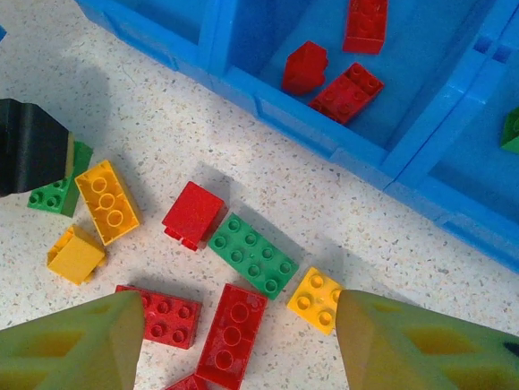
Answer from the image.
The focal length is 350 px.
**Question:** whats the distance gripper tips -> the blue tray at (224, 21)
Tell me briefly.
**Answer:** Estimated at 8 in.

**Question:** Tell me if the green brick at (267, 268) is further right than the fingers.
**Answer:** Yes.

**Question:** Along the gripper's forward direction, how far do the fingertips have left to the green brick at (267, 268)? Tell me briefly.
**Answer:** About 5 in along the axis.

